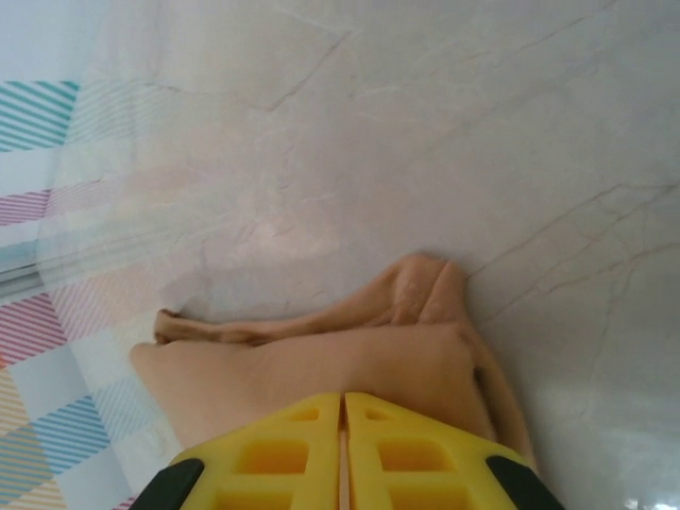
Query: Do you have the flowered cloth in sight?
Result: no
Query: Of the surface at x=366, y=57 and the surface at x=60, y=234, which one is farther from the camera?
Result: the surface at x=60, y=234
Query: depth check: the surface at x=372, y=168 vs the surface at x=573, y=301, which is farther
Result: the surface at x=372, y=168
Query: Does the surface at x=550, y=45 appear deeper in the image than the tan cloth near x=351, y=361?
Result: no
